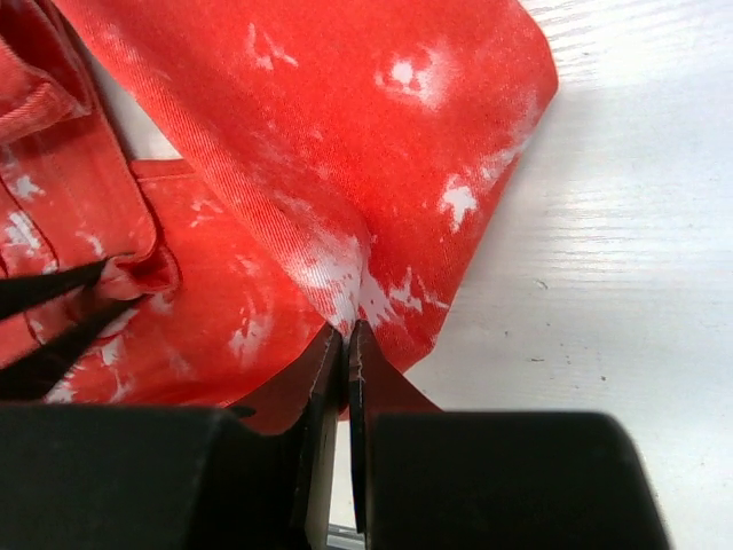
(1) Does the spot at <25, 147> or the trousers @ <344, 206> sit farther from the camera?
Solution: the spot at <25, 147>
(2) Depth reading at the spot at <506, 355>? Roughly is fine.
Solution: roughly 20 cm
(3) The spot at <116, 240> — depth? Roughly is fine.
Solution: roughly 24 cm
(4) how far away is the spot at <178, 125> from the camera in this shot
Roughly is fine.
Solution: roughly 16 cm
